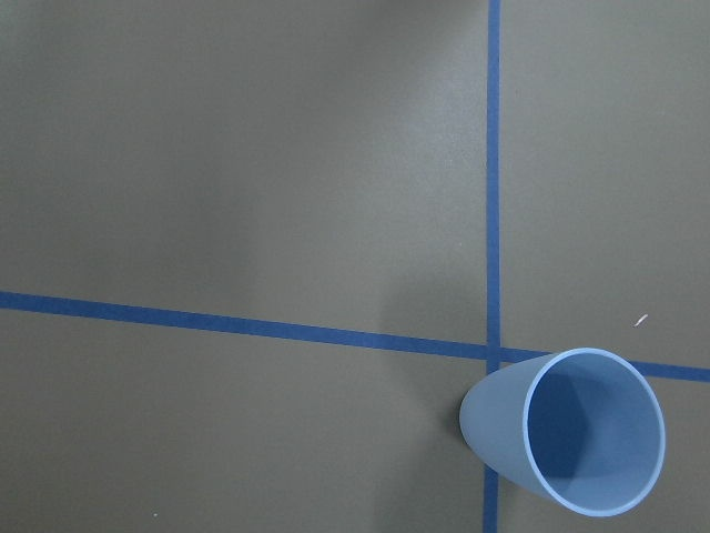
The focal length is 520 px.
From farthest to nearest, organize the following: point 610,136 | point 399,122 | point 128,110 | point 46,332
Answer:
1. point 610,136
2. point 399,122
3. point 128,110
4. point 46,332

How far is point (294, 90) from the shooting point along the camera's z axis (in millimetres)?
376

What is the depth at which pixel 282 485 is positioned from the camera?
1.039ft

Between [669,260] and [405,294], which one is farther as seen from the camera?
[669,260]

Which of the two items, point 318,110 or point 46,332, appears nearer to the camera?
point 46,332

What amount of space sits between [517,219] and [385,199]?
4.03 inches

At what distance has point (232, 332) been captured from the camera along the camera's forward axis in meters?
0.331

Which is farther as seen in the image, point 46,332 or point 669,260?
point 669,260

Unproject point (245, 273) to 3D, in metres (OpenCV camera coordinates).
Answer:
(-0.072, 0.003, 0.341)

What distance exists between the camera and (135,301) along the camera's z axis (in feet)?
1.062

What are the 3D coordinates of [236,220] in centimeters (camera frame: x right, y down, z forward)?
(-8.0, -3.3, 34.7)

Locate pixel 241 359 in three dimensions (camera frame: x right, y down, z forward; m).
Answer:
(-0.073, 0.057, 0.328)

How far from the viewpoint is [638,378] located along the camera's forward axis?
26.7 centimetres

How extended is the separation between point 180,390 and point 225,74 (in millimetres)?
220

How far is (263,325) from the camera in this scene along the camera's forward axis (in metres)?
0.335

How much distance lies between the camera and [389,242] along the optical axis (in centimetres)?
36.5

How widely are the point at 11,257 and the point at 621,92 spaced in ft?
1.545

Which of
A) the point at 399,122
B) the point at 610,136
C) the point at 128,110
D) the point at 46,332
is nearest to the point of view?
the point at 46,332

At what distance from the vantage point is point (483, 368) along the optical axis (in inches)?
14.08

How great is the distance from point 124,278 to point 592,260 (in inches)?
13.12

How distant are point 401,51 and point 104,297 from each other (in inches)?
10.97

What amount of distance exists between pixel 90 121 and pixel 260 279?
0.507ft

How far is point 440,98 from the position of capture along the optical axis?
15.68 inches
